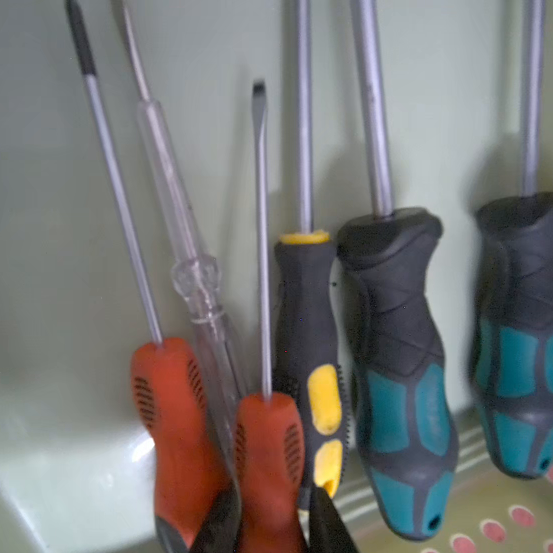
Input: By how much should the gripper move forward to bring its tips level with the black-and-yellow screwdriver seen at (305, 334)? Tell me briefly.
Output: 1.9 centimeters in the pointing direction.
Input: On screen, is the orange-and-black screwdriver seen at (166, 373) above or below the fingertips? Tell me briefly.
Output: The orange-and-black screwdriver seen at (166, 373) appears above the fingertips in the picture.
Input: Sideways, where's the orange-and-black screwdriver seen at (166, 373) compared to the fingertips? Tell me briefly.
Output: About 3.0 centimeters left.
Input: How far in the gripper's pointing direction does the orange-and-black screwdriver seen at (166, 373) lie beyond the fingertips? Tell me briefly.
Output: 1.2 centimeters along the approach axis.
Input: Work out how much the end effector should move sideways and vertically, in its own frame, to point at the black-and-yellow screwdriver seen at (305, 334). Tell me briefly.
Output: It's 0.8 centimeters right and 3.8 centimeters up.
